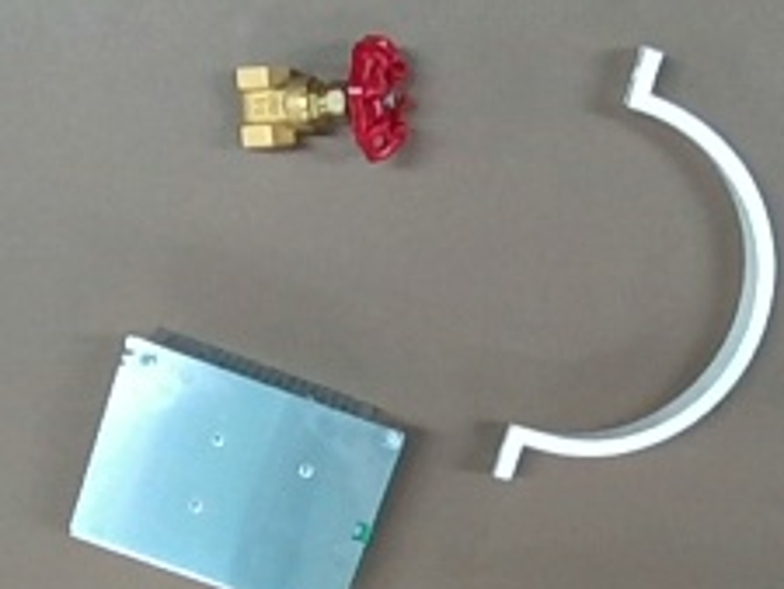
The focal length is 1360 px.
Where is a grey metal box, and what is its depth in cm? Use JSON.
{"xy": [235, 475], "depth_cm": 60.7}
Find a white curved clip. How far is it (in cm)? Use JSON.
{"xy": [761, 266], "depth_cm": 58.6}
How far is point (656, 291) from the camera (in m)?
0.614
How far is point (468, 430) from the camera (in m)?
0.636
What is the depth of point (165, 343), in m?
0.633
